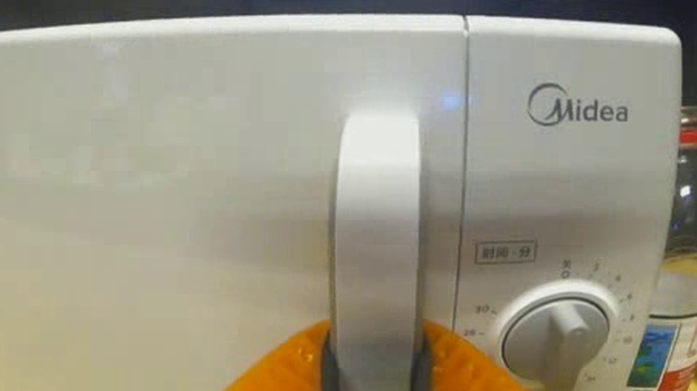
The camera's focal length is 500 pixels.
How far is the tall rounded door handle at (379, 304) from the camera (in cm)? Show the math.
True span ≈ 2.0 cm
Opposite edges: (333, 303), (418, 305)
Span in the image = √((418 - 333)² + (305 - 303)²) = 85 px
Depth = focal length × true span / span in the image = 500 × 2.0 / 85 = 11.8 cm
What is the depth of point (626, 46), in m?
0.14
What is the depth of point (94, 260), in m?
0.14
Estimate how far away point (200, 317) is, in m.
0.14
